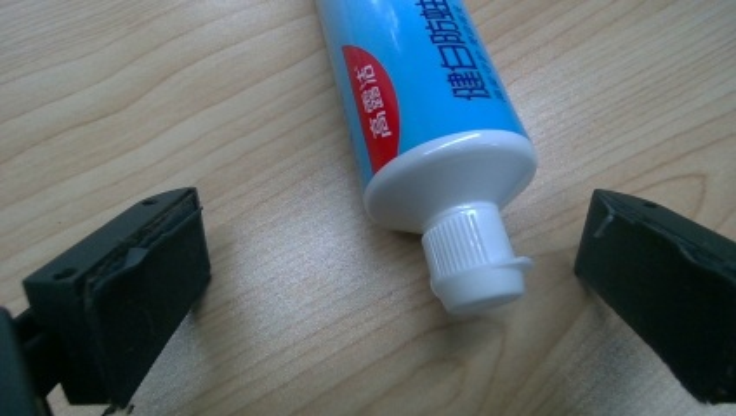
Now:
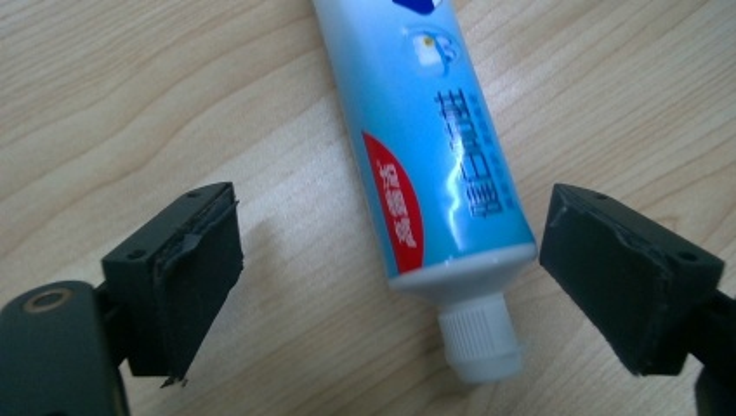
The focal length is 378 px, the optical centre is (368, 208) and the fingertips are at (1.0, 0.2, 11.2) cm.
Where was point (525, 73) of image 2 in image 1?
[521, 38]
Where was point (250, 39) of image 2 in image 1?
[248, 6]
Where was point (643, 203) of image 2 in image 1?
[663, 159]
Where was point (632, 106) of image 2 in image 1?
[639, 68]
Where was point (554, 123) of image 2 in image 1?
[554, 82]
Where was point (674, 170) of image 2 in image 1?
[694, 128]
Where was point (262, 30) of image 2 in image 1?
out of view
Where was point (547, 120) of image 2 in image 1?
[546, 79]
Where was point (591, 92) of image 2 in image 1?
[592, 55]
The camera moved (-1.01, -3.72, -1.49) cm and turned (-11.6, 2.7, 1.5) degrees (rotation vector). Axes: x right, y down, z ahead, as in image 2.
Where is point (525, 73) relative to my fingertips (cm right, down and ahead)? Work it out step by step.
Match in image 1: (521, 38)
Lens distortion: small
With the camera's turn undone = (521, 38) rotated by (11.6, -2.7, -1.5) degrees = (512, -65)
Parallax in y = -65 - 73 = -138 px
Pixels from centre = -65 - 208 = -273 px
Depth = (focal length * move down - pixels from centre * move ahead) / parallax = (378 * (-3.72) - (-273) * (-1.49)) / (-138) = (-1406.16 - 406.77) / (-138) = -1812.93 / (-138) = 13.1 cm
Right of the camera = (x - centre x) * depth / focal length = (525 - 368) * 13.1 / 378 = 5.4 cm
Down from the camera = (y - centre y) * depth / focal length = (73 - 208) * 13.1 / 378 = -4.7 cm
From the fingertips = (right, down, depth) - fingertips = (5.4, -4.7, 13.1) - (1.0, 0.2, 11.2) = (4.4, -4.9, 1.9) cm
If I closed now, would that point be between the fingertips? no
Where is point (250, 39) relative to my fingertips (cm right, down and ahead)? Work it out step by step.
Match in image 1: (248, 6)
Lens distortion: small
With the camera's turn undone = (248, 6) rotated by (11.6, -2.7, -1.5) degrees = (201, -107)
Parallax in y = -107 - 39 = -146 px
Pixels from centre = -107 - 208 = -315 px
Depth = (focal length * move down - pixels from centre * move ahead) / parallax = (378 * (-3.72) - (-315) * (-1.49)) / (-146) = (-1406.16 - 469.35) / (-146) = -1875.51 / (-146) = 12.8 cm
Right of the camera = (x - centre x) * depth / focal length = (250 - 368) * 12.8 / 378 = -4.0 cm
Down from the camera = (y - centre y) * depth / focal length = (39 - 208) * 12.8 / 378 = -5.7 cm
From the fingertips = (right, down, depth) - fingertips = (-4.0, -5.7, 12.8) - (1.0, 0.2, 11.2) = (-5.0, -5.9, 1.6) cm
If I closed now, would that point be between the fingertips? no
